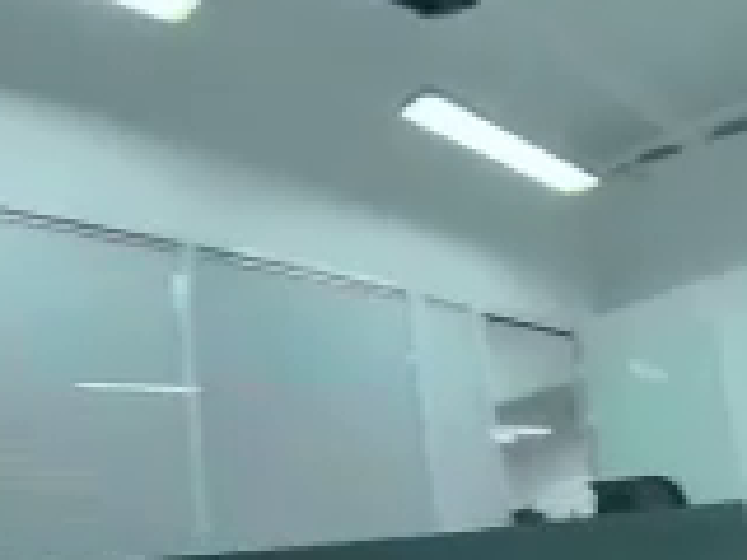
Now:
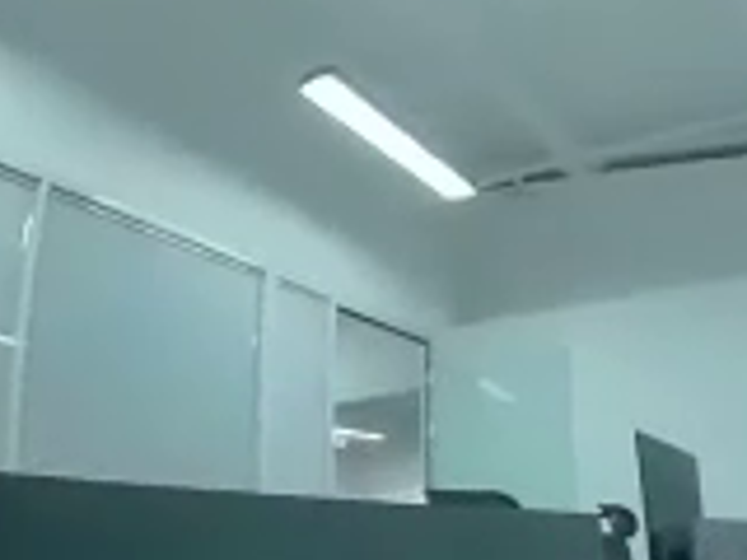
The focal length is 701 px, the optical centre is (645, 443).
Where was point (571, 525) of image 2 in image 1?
[707, 517]
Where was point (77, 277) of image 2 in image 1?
[232, 324]
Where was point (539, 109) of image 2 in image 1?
[640, 89]
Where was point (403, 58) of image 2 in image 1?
[498, 63]
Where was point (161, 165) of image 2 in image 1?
[289, 211]
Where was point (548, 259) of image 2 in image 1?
[675, 235]
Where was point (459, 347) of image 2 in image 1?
[606, 335]
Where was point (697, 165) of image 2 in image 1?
out of view
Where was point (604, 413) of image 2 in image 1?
out of view
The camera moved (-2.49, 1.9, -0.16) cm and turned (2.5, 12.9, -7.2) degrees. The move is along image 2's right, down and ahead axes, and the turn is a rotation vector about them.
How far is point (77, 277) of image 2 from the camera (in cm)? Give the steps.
In image 1: (232, 324)
Lens distortion: too large to triangulate
Depth by eye ≈ 215.8 cm
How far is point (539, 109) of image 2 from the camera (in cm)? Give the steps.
In image 1: (640, 89)
Lens distortion: too large to triangulate
Depth by eye ≈ 379.1 cm
